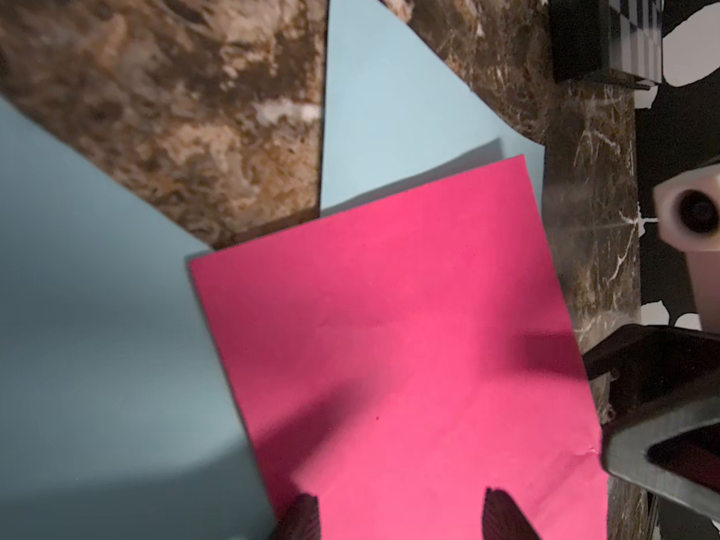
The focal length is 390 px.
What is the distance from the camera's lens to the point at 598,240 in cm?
31.0

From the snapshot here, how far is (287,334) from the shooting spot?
0.307 feet

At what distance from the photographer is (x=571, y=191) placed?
0.847ft

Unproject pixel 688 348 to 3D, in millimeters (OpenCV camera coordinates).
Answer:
(142, 32, 153)

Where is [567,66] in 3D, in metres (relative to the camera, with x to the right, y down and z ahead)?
(0.125, -0.114, 0.226)

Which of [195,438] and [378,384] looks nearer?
[195,438]

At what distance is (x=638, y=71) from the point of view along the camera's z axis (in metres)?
0.289

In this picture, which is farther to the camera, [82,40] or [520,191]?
[520,191]

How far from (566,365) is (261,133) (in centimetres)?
16.2

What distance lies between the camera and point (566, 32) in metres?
0.223

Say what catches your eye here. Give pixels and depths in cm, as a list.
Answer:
- pink sheet [391, 360]: 11.6 cm

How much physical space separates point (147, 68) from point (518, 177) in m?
0.143

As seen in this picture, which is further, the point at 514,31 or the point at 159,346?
the point at 514,31

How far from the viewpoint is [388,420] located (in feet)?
0.369

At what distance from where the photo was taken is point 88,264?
0.225ft

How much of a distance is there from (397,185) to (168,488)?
0.308 ft

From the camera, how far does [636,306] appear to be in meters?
0.443

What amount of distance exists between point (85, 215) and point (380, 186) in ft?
0.241
